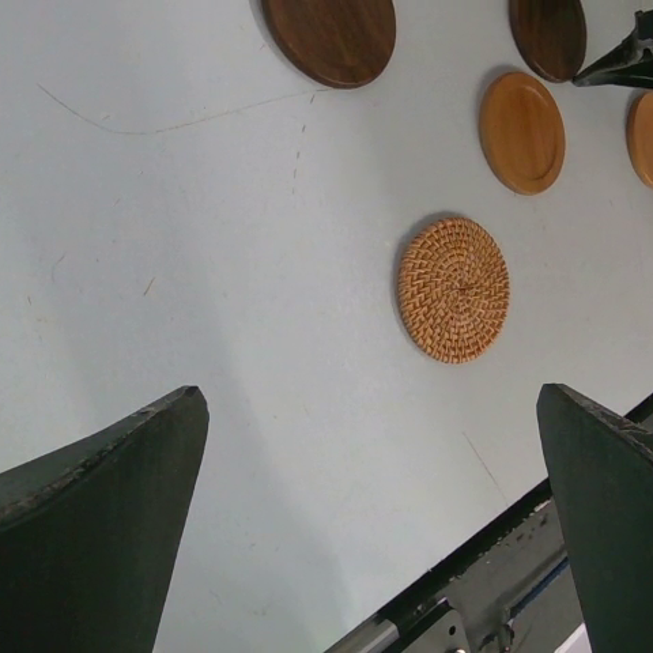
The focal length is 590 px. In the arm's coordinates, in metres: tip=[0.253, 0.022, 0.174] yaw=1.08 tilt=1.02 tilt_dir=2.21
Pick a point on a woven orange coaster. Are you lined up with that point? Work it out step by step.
Woven orange coaster: at (453, 268)
Spot straight below the gripper: (178, 371)
Offset right in the image ≈ 0.184 m
Offset up in the image ≈ 0.062 m
Image right, in the arm's axes = (cos(yaw), sin(yaw)) = (cos(1.08), sin(1.08)) = (0.471, 0.882)
Image up, in the arm's axes = (-sin(yaw), cos(yaw)) = (-0.882, 0.471)
Move = offset right × image right + offset up × image up = 0.184 × (0.471, 0.882) + 0.062 × (-0.882, 0.471) = (0.032, 0.191) m
Goal = tip + move = (0.253, 0.022) + (0.032, 0.191) = (0.285, 0.213) m
Distance to move = √(0.032² + 0.191²) = 0.194 m
Lined up (within 0.02 m)? 0.194 ≥ 0.02, so no
